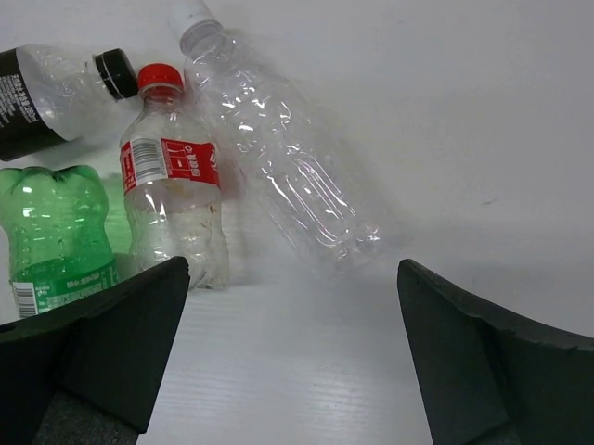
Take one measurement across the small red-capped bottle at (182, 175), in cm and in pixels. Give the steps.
True size ≈ 5.8 cm
Opposite edges: (122, 181), (218, 173)
Size in pixels = √((218 - 122)² + (181 - 173)²) = 96 px
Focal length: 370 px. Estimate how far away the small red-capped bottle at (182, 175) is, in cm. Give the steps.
Depth = focal length · true size / size in pixels = 370 · 5.8 / 96 = 22.4 cm
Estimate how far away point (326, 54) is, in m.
0.278
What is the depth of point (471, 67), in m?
0.278
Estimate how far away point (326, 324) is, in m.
0.269
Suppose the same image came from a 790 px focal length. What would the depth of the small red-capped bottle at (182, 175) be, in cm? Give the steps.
Depth = focal length · true size / size in pixels = 790 · 5.8 / 96 = 47.7 cm
